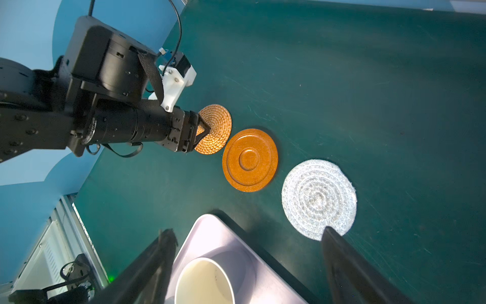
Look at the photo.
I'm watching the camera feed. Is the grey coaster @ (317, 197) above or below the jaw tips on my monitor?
above

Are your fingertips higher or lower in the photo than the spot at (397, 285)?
higher

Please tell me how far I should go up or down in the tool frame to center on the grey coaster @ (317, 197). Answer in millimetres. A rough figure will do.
down: 101 millimeters

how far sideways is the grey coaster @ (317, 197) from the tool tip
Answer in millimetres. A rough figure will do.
right: 114 millimeters

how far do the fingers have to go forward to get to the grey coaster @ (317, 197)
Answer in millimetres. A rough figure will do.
approximately 132 millimeters

